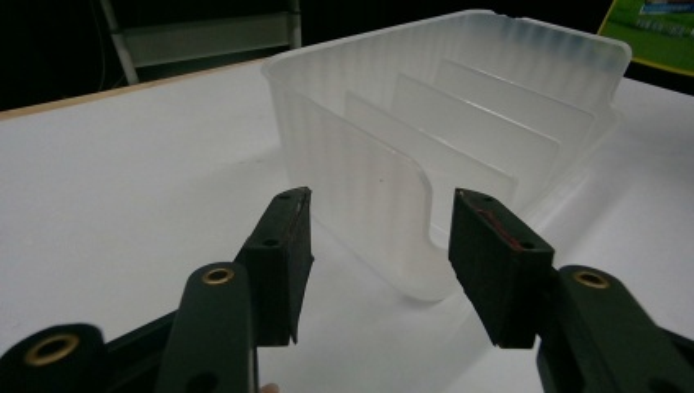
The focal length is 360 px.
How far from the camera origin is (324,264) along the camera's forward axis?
20.6cm

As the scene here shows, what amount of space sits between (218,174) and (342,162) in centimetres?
13.1

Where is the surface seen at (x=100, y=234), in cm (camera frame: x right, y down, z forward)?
(-14.9, 2.3, 21.3)

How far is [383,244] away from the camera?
179 millimetres

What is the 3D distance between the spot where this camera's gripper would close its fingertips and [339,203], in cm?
8.3

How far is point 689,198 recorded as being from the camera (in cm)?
27.4

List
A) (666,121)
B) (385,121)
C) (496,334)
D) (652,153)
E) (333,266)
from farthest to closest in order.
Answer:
(666,121) > (652,153) > (385,121) > (333,266) > (496,334)

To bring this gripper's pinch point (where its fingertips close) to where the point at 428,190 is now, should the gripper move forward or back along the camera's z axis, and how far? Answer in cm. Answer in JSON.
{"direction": "forward", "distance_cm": 2.4}

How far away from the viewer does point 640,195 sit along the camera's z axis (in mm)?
273

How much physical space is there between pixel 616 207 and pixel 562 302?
0.254m

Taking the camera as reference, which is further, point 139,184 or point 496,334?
point 139,184

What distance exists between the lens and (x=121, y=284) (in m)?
0.188

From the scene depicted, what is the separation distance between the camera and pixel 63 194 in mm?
237

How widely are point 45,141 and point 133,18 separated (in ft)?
4.822

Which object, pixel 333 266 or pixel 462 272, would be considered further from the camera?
pixel 333 266

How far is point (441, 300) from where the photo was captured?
0.191 meters

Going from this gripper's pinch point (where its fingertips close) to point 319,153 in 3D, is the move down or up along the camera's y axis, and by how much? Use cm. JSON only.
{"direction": "up", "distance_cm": 3.0}

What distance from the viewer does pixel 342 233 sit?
210 millimetres

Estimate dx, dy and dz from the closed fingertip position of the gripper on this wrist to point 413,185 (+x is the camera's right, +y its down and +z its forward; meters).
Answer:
(0.016, -0.012, 0.027)

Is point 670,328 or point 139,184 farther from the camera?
point 139,184

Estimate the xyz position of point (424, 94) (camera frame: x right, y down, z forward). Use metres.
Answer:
(0.059, -0.079, 0.273)

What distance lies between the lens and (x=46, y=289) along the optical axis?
183 millimetres

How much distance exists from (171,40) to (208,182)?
1.531 metres

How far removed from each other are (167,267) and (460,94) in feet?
0.809

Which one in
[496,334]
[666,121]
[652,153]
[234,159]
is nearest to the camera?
[496,334]

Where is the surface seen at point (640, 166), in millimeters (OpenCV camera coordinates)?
(254, -27, 305)

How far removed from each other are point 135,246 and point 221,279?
0.173m
